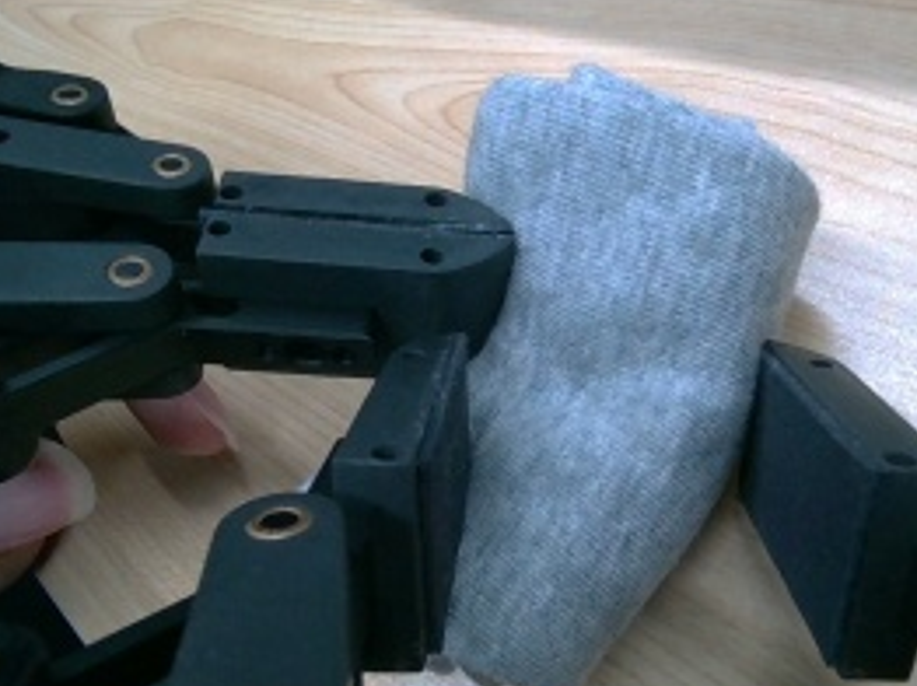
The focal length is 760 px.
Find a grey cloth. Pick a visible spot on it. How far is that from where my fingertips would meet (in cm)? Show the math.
Where the fingertips would meet: at (605, 418), depth ≈ 11.2 cm
Grey cloth: at (656, 204), depth ≈ 8.4 cm
Ahead = object depth − fingertip depth = 8.4 − 11.2 = -2.8 cm
Right of the fingertips ≈ 0.3 cm
Down from the fingertips ≈ -2.5 cm
Distance = √(ahead² + right² + down²) = √((-2.8)² + 0.3² + (-2.5)²) = 3.8 cm
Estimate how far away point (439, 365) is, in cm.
8.5
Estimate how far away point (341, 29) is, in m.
0.22
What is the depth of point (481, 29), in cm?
19.4
